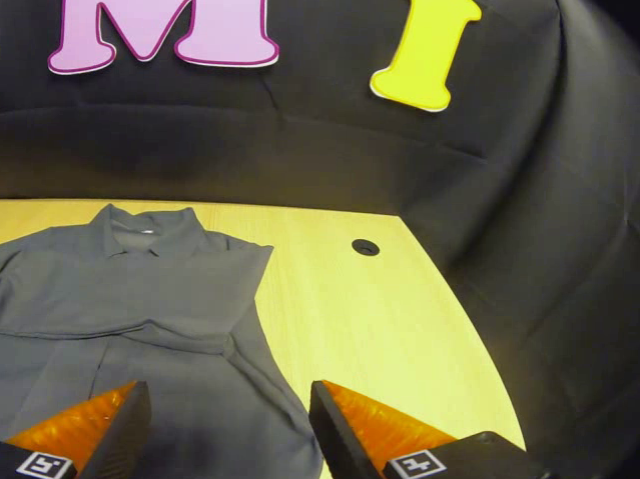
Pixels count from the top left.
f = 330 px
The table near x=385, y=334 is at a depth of 432 millimetres.
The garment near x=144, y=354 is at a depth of 301 millimetres.
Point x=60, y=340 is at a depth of 268 millimetres.
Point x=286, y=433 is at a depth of 268 millimetres.
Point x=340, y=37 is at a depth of 395 millimetres.
